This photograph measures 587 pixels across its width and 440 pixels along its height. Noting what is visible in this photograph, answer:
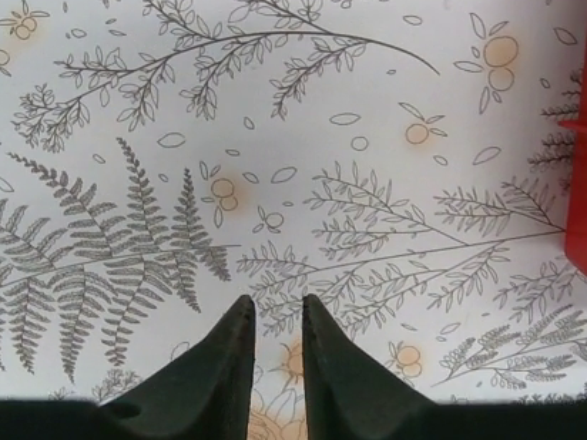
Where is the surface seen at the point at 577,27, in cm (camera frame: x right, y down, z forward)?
(10.5, -7.1, 21.0)

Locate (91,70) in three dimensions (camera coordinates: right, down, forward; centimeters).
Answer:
(-7.5, -5.6, 20.8)

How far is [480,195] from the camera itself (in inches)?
8.93

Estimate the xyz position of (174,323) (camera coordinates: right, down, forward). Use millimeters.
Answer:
(-51, 45, 238)

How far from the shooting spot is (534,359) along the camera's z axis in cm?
24.9

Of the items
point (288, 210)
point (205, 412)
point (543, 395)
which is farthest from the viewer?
point (543, 395)

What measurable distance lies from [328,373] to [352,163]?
13.9cm

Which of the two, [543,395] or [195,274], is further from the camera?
[543,395]

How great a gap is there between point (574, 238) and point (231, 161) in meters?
0.136

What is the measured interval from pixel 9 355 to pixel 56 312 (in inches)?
1.23

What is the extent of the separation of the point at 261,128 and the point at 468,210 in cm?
9.0

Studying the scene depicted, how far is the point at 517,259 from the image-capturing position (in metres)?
0.235

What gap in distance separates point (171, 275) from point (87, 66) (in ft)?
0.288

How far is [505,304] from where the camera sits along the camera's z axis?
0.791 feet

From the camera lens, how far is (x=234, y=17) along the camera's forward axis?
0.204 metres

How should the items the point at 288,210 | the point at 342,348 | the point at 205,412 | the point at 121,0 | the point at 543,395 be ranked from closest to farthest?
the point at 205,412 → the point at 342,348 → the point at 121,0 → the point at 288,210 → the point at 543,395

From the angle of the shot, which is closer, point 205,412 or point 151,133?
point 205,412

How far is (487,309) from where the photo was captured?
242mm

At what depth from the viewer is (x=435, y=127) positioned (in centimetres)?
21.9

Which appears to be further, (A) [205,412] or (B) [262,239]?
(B) [262,239]

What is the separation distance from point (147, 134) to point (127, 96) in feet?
0.052

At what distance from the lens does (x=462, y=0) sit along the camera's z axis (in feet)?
0.675

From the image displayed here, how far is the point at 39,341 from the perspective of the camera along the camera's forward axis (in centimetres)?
23.8
